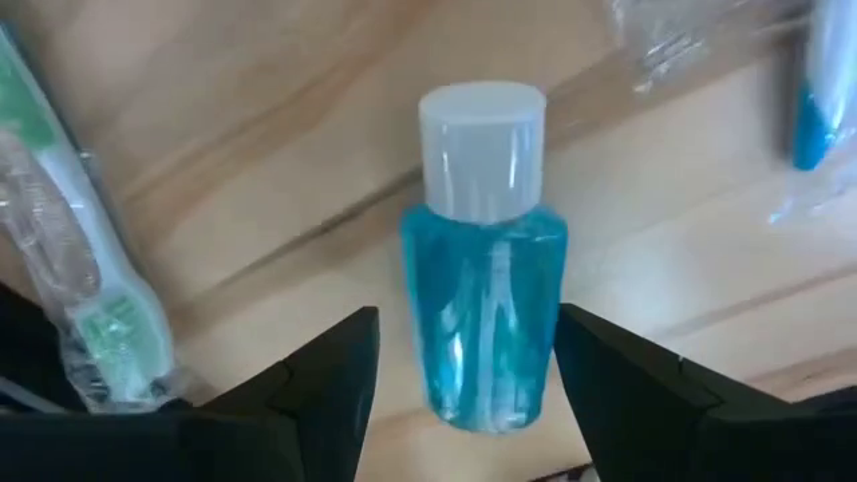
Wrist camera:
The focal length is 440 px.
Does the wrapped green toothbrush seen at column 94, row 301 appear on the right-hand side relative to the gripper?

Nope

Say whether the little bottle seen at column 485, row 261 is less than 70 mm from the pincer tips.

Yep

